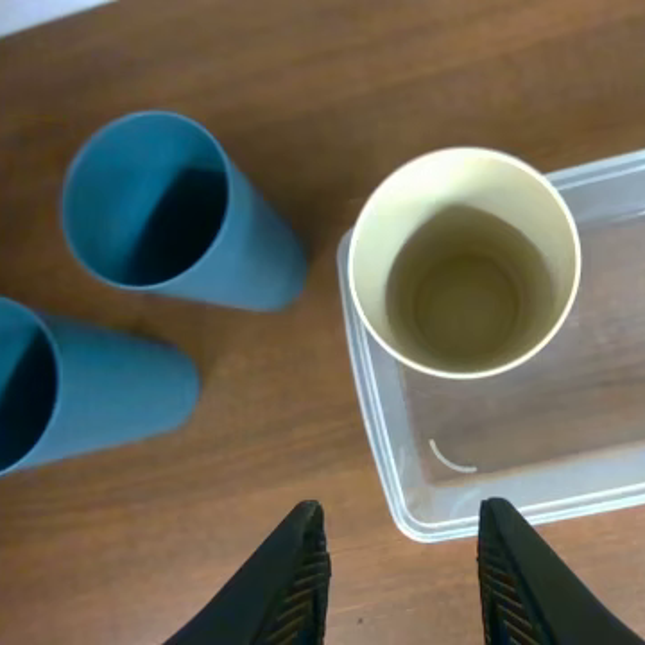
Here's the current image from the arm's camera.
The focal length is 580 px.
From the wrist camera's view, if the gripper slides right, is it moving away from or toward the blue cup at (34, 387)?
away from
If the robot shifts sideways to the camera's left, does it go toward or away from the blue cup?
toward
